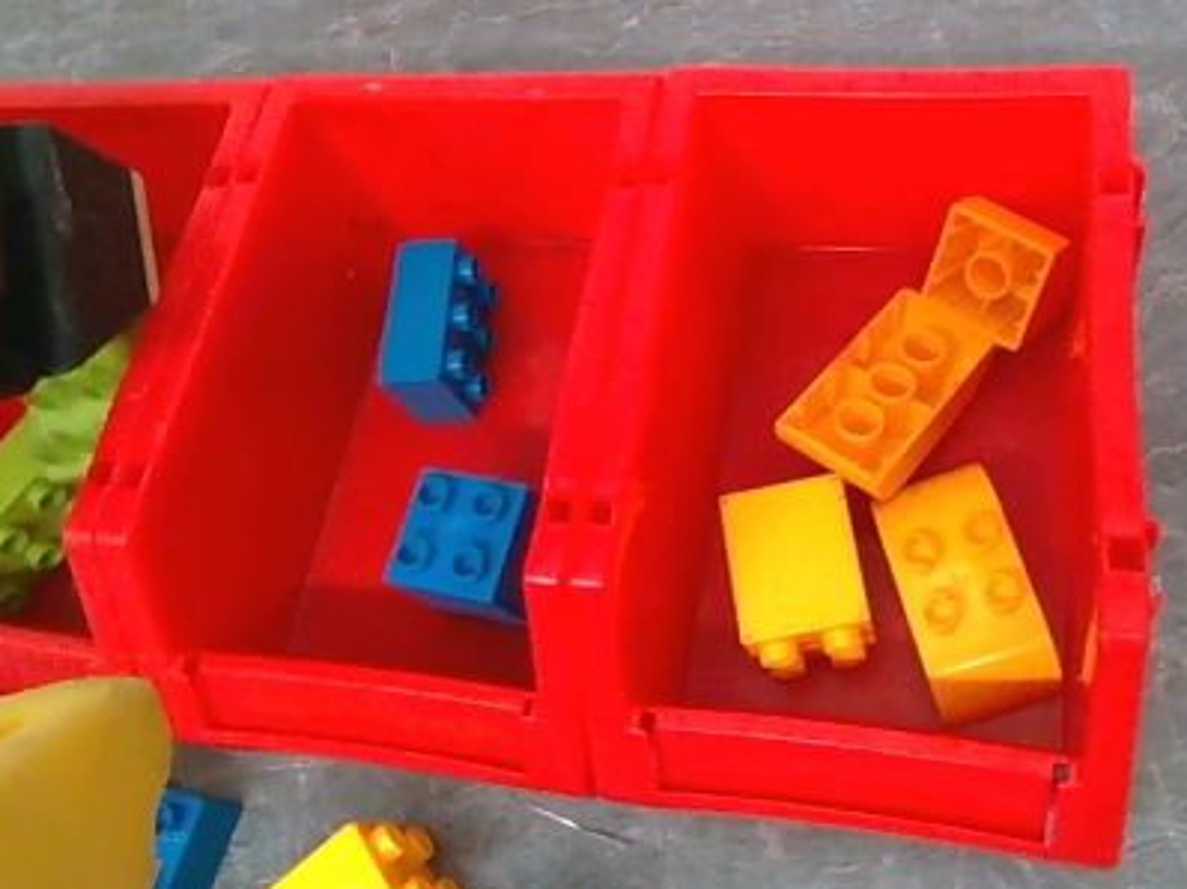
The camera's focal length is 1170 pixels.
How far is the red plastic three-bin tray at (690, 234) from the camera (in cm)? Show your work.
Real span ≈ 18.2 cm
Edge pixels: (471, 79), (471, 774)
Span in pixels = 774 - 79 = 695 px
Distance = focal length * real span / span in pixels = 1170 * 18.2 / 695 = 30.6 cm
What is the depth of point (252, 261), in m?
0.315
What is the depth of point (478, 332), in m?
0.358
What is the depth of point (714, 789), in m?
0.265
